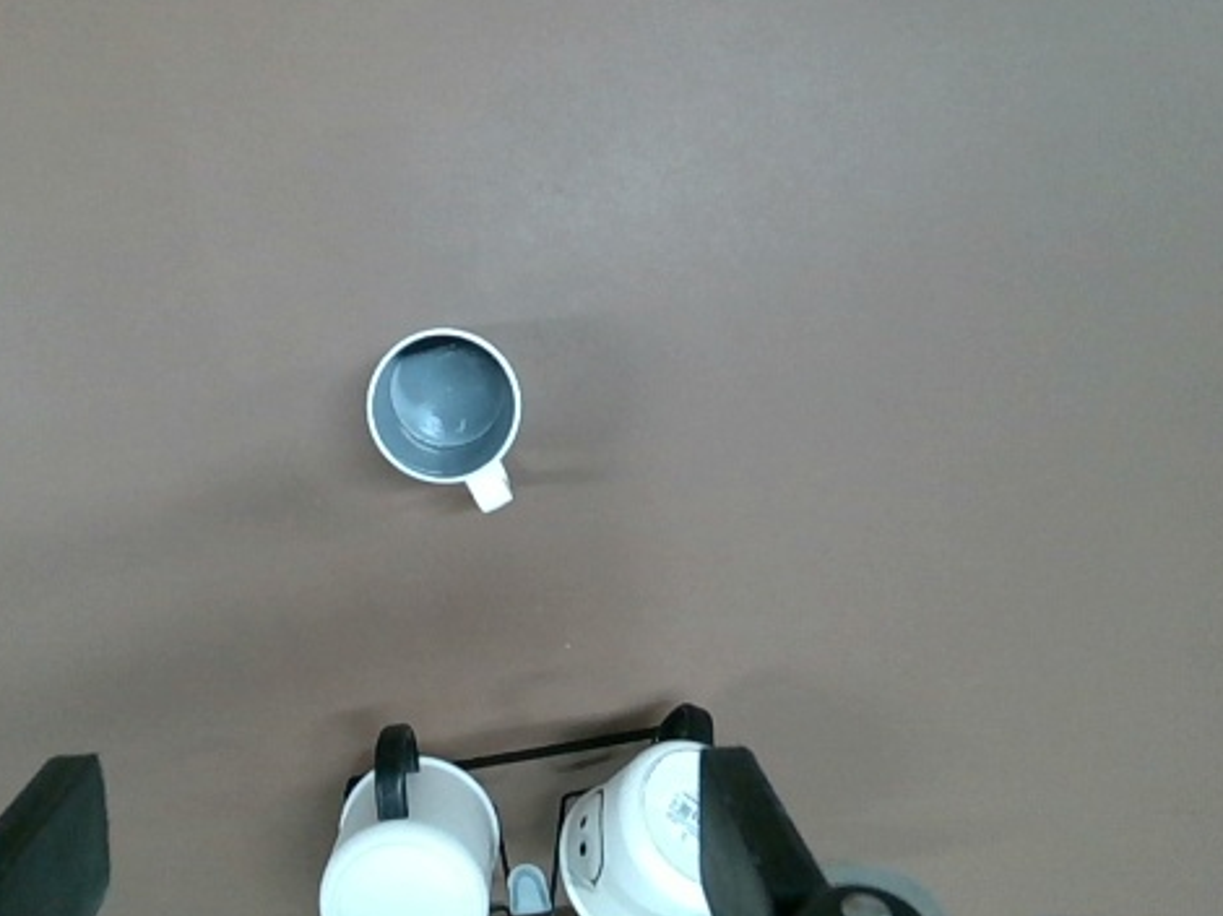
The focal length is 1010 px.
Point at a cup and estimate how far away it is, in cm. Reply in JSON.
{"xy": [443, 404], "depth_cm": 62.8}
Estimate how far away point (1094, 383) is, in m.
0.62
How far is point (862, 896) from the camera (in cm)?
10.6
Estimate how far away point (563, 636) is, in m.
0.65
